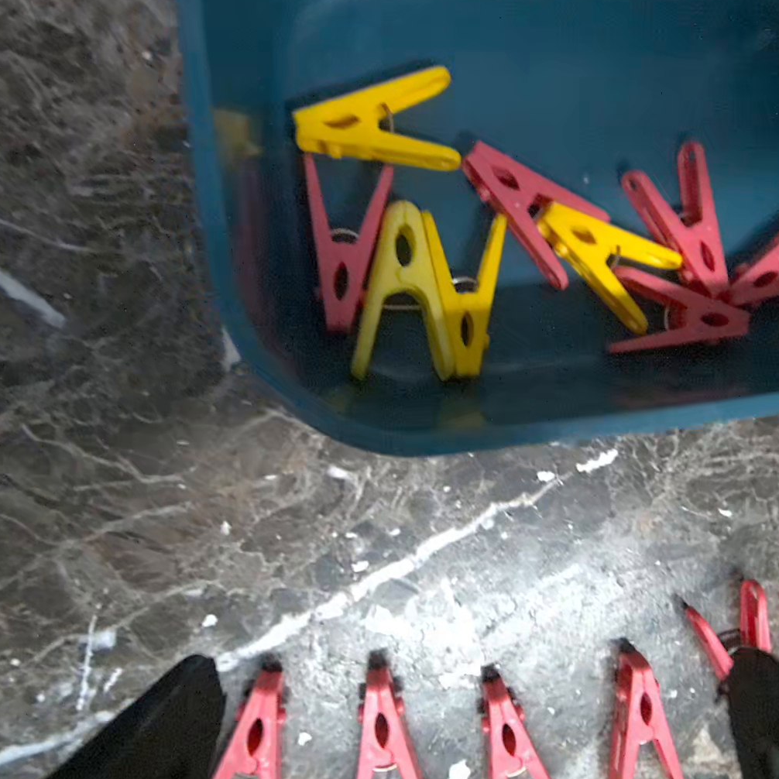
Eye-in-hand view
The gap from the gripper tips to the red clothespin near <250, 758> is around 13 centimeters.
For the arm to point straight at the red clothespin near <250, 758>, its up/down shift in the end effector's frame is 10 centimeters down.
